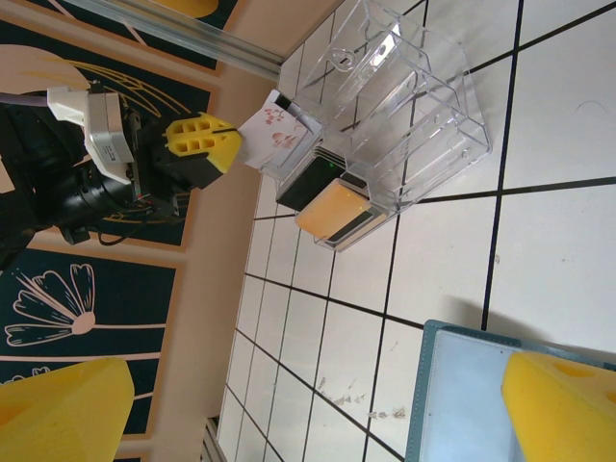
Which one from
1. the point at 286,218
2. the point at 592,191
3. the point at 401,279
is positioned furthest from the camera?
the point at 286,218

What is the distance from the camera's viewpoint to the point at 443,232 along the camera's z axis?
0.288 meters

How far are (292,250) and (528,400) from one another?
1.473 ft

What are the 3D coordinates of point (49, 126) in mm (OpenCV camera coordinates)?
(-235, -99, 342)

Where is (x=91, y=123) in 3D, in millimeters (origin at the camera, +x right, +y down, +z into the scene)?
(-157, -81, 274)

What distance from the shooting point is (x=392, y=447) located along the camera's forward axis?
29.5cm

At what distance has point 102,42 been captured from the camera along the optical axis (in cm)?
65.9

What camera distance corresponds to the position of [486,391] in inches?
8.54

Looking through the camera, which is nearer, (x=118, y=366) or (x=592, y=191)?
(x=118, y=366)

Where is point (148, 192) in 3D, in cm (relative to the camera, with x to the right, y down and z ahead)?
(-13.4, -3.6, 32.0)

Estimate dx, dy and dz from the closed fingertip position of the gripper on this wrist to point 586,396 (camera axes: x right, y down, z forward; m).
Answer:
(0.048, -0.006, -0.026)

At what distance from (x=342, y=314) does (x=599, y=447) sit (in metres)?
0.331

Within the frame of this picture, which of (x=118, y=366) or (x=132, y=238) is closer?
(x=118, y=366)

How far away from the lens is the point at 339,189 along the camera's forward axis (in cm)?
33.6

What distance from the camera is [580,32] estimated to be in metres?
0.220

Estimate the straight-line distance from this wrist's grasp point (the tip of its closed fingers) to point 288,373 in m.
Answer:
0.405

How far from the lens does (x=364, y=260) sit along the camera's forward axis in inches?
14.69

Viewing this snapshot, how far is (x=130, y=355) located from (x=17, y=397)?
2.254 feet

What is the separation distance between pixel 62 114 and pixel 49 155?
0.234 ft

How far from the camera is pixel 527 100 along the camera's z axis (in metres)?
0.243

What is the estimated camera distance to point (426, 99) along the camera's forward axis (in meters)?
0.331

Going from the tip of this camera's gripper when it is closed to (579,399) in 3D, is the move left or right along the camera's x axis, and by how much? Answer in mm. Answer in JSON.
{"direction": "right", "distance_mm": 47}

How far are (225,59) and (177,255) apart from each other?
1.289 ft

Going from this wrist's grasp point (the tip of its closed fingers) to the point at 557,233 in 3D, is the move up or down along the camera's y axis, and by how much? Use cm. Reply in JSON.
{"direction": "up", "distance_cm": 3.5}

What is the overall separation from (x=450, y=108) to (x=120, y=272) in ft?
1.979

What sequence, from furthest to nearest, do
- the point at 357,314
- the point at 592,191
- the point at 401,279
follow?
the point at 357,314 → the point at 401,279 → the point at 592,191
